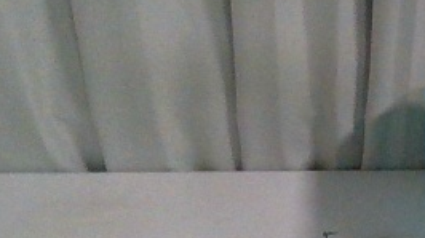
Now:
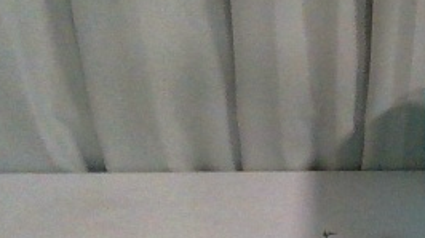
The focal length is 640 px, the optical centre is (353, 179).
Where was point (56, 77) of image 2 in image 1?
[56, 77]
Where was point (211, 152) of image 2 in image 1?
[211, 152]
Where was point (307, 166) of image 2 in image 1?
[307, 166]
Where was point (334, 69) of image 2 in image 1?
[334, 69]
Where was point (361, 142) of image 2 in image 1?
[361, 142]
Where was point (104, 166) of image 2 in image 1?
[104, 166]
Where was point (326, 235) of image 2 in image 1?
[326, 235]
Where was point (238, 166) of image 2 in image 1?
[238, 166]
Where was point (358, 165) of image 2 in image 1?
[358, 164]
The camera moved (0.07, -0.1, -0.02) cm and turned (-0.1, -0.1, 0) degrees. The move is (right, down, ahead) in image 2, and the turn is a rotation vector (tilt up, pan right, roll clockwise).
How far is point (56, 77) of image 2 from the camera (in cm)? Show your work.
Match in image 1: (56, 77)
Lens distortion: small
Without the rotation = (56, 77) rotated by (0.1, 0.1, 0) degrees = (57, 76)
Parallax in x = 57 − 56 = 1 px, too small to triangulate
Depth ≈ 57.3 cm
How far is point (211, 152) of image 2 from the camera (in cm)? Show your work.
Match in image 1: (211, 152)
Lens distortion: small
Without the rotation = (211, 152) rotated by (0.1, 0.1, 0) degrees = (212, 151)
Parallax in x = 212 − 211 = 1 px, too small to triangulate
Depth ≈ 63.1 cm
